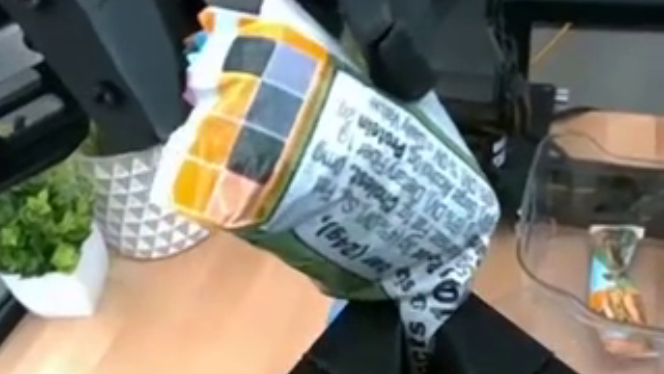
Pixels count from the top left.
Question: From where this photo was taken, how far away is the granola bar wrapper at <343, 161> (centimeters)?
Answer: 8.3 cm

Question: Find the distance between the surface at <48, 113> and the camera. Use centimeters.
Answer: 16.9 cm

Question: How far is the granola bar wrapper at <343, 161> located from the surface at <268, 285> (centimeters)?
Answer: 52.9 cm

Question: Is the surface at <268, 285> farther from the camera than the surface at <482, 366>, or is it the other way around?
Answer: The surface at <268, 285>

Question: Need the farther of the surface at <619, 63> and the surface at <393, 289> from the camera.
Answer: The surface at <619, 63>

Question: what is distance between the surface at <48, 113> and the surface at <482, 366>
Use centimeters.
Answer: 13.7 cm

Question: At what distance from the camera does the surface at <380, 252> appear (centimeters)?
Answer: 8.8 cm

